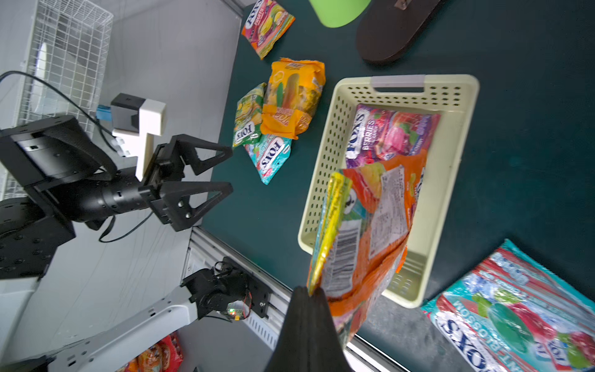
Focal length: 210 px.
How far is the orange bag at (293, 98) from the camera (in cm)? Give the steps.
Real span ≈ 16.8 cm
Edges: (285, 137), (301, 61)
Span in the image = √((301 - 285)² + (137 - 61)²) = 78 px
Distance from the camera = focal length × real span / span in the image = 210 × 16.8 / 78 = 45.2 cm
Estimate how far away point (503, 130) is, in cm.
30.7
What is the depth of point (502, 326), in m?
0.271
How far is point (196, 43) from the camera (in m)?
0.633
